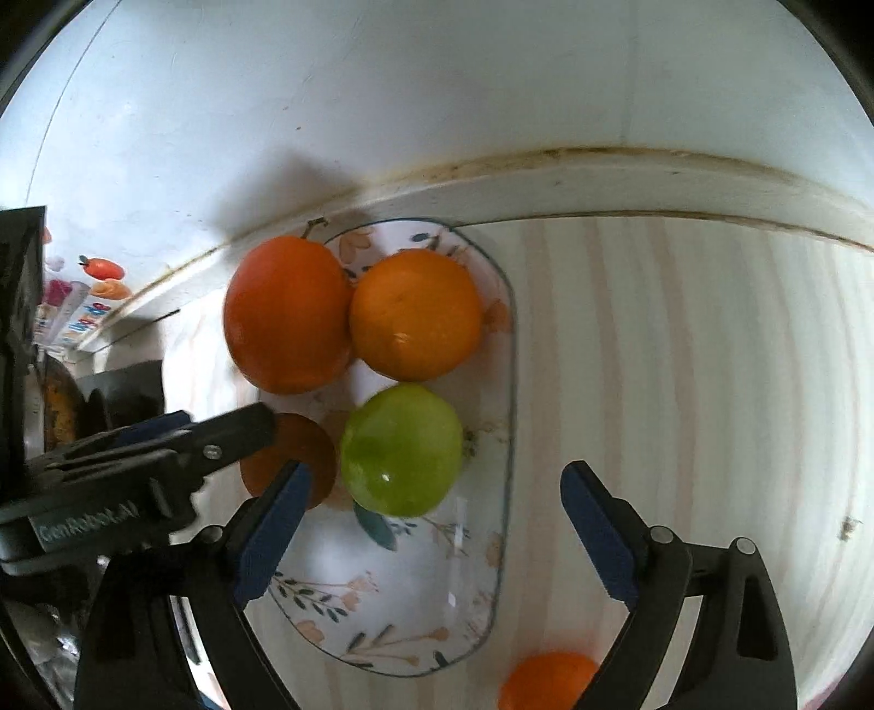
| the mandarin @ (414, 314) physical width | 6.1 cm |
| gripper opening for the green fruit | 5.4 cm |
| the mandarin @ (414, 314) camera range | 14.3 cm |
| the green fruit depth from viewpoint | 13.4 cm |
